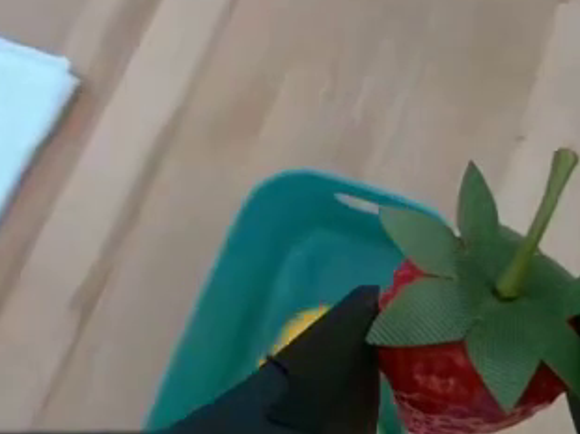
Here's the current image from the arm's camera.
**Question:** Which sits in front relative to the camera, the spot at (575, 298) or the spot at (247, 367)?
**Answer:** The spot at (575, 298).

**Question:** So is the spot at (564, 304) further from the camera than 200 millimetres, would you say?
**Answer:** no

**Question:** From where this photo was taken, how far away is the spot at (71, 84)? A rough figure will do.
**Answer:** Estimated at 380 millimetres.

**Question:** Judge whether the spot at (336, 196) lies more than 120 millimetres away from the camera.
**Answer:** yes

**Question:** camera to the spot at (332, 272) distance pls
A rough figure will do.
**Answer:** Roughly 315 millimetres from the viewpoint.

